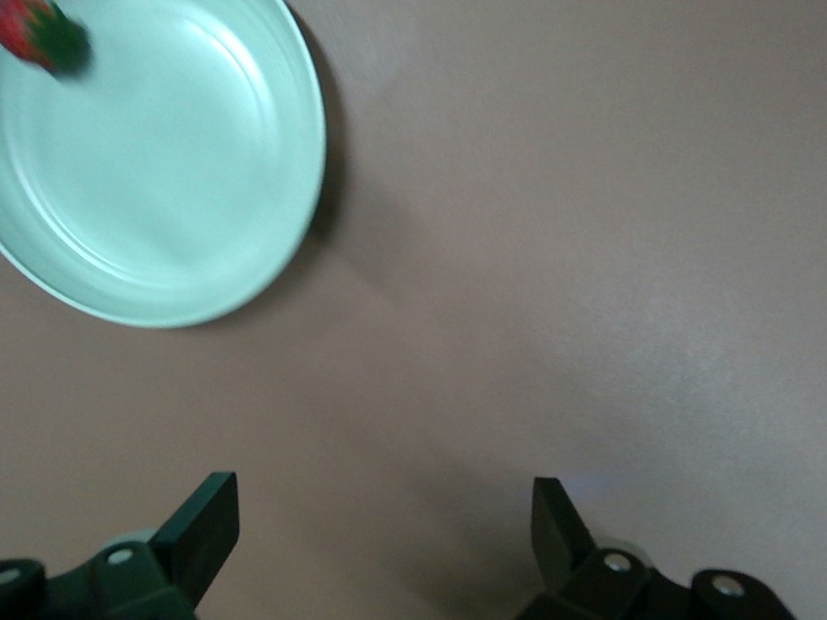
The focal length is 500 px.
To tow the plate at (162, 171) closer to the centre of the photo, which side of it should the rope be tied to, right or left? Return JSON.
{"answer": "right"}
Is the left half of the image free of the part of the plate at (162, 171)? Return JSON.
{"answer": "no"}
